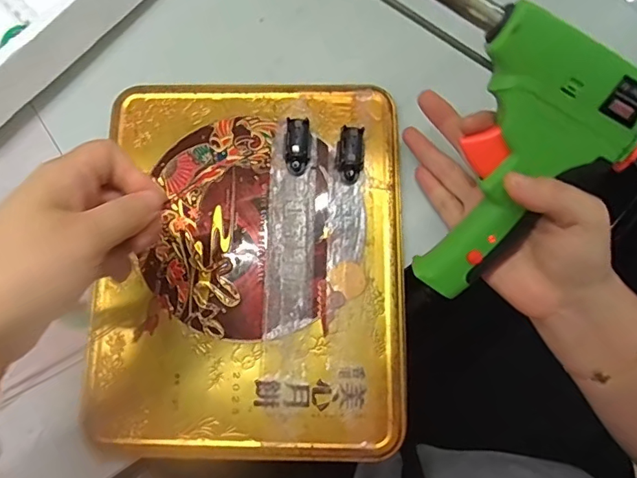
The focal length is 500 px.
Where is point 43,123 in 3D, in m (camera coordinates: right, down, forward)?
(-0.198, -0.083, 0.351)

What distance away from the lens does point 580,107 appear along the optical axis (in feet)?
0.789

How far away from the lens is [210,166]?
1.074 feet

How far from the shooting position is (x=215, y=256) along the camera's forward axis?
0.313 m

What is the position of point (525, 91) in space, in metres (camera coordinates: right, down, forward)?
(0.099, -0.071, 0.241)

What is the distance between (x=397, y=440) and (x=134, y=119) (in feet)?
0.874

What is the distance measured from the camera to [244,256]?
0.313 meters

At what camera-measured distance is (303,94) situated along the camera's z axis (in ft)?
1.116

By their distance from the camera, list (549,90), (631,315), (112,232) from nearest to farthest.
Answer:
(112,232) < (549,90) < (631,315)

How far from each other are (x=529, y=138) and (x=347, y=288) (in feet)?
0.436

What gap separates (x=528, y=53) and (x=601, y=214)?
3.54 inches

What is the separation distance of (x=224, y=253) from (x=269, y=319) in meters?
0.051

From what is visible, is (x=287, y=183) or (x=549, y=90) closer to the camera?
(x=549, y=90)

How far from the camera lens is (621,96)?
0.779ft

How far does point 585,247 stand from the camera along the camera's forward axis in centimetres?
26.1

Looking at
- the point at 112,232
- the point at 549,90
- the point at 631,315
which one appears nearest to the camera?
the point at 112,232

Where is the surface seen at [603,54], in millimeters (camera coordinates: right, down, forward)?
(131, -85, 232)

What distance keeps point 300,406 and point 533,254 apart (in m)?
0.160

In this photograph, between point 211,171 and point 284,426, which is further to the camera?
point 211,171

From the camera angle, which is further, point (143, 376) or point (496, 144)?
point (143, 376)

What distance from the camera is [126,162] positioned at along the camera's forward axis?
0.241 metres

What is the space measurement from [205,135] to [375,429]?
21.6cm

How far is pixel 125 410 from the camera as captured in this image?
29.5 cm
